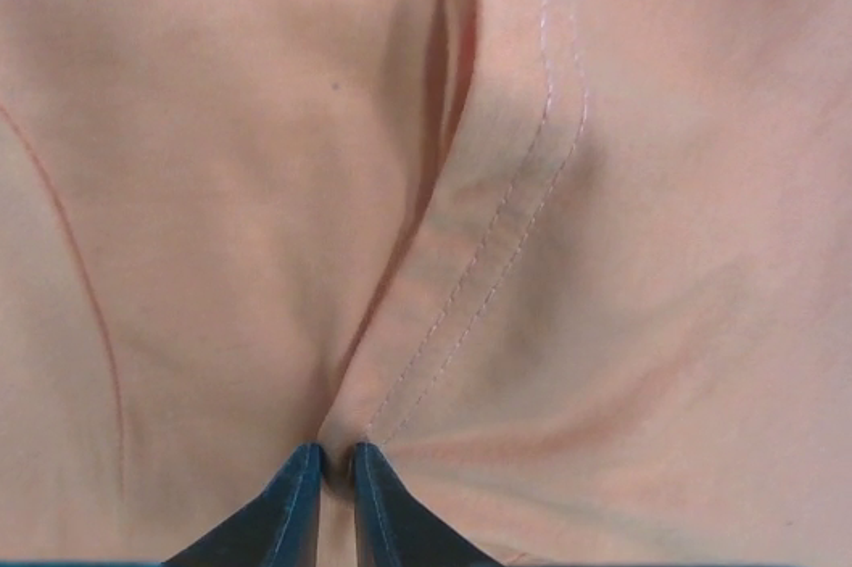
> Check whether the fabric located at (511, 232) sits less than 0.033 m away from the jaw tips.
no
